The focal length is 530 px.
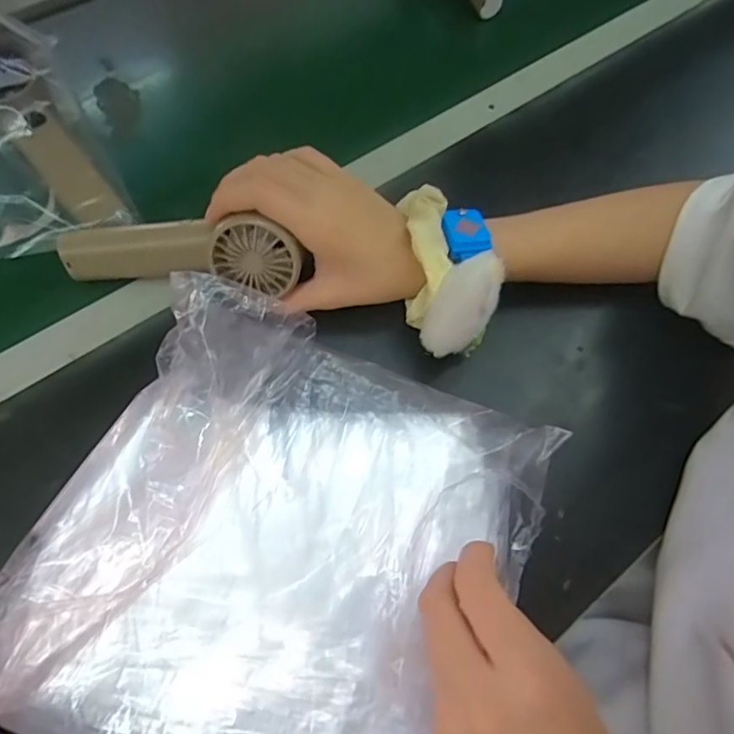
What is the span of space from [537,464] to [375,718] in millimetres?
159

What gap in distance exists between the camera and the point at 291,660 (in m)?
0.274

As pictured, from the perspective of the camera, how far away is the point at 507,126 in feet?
1.482

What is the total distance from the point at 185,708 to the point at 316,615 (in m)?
0.077

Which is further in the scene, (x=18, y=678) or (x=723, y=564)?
(x=723, y=564)

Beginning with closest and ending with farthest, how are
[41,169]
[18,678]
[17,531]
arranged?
[18,678] < [17,531] < [41,169]

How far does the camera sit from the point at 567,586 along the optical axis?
1.008 ft

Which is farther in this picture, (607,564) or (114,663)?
(607,564)

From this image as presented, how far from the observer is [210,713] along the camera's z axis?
0.259 m

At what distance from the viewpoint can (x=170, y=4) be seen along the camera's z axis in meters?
0.522

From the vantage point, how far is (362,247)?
0.320 metres

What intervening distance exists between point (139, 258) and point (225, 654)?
9.41 inches

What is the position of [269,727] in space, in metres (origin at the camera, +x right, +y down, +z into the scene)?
(-0.049, 0.181, 0.261)

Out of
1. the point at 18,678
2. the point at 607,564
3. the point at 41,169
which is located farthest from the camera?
the point at 41,169

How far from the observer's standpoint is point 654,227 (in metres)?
0.355

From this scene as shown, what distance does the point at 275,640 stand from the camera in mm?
278

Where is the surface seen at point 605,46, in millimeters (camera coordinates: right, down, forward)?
(222, -299, 512)

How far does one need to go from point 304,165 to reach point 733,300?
0.274 meters

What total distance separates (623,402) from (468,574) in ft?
0.645

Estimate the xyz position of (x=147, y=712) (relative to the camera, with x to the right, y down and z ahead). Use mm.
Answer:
(-109, 172, 257)

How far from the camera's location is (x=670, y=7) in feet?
1.736

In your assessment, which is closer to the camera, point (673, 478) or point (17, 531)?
point (17, 531)

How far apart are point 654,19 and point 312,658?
2.024 feet
